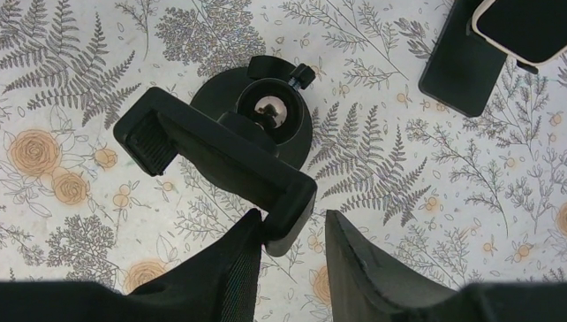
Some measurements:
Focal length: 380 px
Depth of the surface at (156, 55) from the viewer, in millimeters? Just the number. 339
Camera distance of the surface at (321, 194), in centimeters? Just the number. 35.9
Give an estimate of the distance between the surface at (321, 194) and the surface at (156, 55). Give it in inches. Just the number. 7.6
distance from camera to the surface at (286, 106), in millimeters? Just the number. 163
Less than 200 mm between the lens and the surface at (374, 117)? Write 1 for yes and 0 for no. 0
